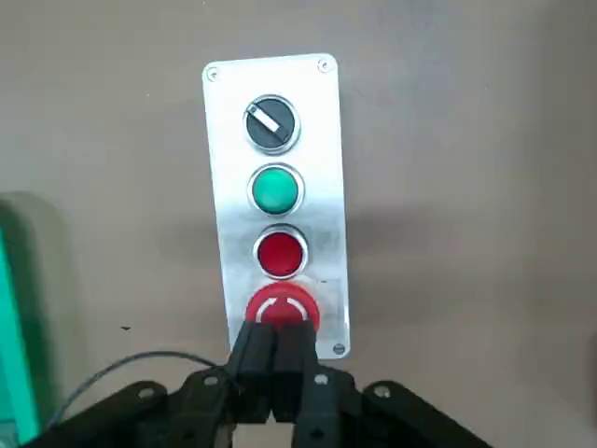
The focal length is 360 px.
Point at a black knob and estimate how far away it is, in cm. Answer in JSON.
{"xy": [272, 126], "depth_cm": 17.6}
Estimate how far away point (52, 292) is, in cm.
28.3
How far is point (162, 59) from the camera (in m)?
0.250
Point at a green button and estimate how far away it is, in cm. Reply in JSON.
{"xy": [274, 186], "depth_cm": 18.4}
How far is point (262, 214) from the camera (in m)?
0.193
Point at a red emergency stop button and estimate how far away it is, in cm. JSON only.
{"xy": [283, 302], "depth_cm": 18.5}
